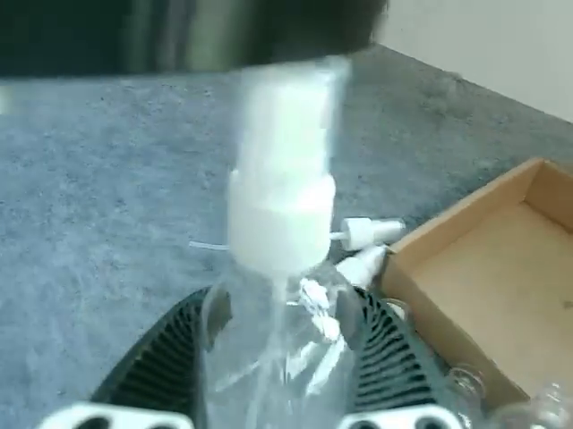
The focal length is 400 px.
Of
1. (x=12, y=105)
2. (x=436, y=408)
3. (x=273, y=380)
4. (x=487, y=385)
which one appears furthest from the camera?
(x=12, y=105)

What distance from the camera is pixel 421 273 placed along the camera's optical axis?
278mm

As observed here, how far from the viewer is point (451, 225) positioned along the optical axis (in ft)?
0.874

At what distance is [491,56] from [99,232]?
1.313 ft

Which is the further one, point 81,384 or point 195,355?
point 81,384

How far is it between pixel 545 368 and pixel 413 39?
0.364 m

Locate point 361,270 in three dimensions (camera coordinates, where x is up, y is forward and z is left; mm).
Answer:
(-36, 262, -42)

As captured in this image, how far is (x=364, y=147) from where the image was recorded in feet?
1.234

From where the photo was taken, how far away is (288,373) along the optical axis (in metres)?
0.100

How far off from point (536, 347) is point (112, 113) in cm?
41.5

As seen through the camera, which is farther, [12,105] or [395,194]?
[12,105]

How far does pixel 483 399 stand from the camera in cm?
21.4

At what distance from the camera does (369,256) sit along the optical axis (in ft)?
0.892

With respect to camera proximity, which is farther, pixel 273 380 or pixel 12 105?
pixel 12 105

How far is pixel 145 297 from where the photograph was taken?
26.6cm

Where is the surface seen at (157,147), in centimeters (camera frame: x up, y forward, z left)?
(6.3, 37.5, 12.9)

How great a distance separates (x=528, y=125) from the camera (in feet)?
1.327

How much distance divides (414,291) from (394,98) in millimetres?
274

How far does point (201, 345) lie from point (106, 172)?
0.980ft

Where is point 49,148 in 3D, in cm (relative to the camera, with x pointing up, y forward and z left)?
(6.1, 37.2, 22.6)

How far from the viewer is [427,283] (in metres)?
0.273

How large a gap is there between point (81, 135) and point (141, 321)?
0.222m

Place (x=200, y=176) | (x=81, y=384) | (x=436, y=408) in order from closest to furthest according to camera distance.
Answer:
(x=436, y=408), (x=81, y=384), (x=200, y=176)
